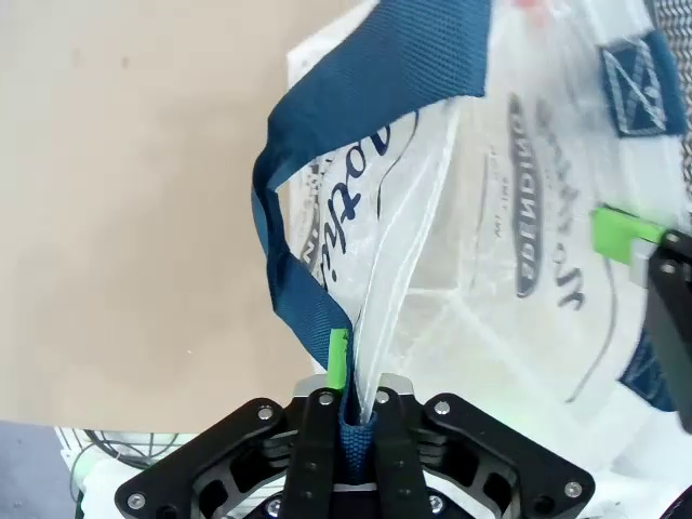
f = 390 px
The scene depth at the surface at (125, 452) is 21.5 in.
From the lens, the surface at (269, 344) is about 15.8 in away.
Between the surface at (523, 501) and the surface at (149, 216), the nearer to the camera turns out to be the surface at (523, 501).
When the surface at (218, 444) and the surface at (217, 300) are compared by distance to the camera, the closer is the surface at (218, 444).
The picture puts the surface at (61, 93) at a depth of 11.2 in.
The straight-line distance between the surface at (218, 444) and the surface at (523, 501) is 3.0 in.
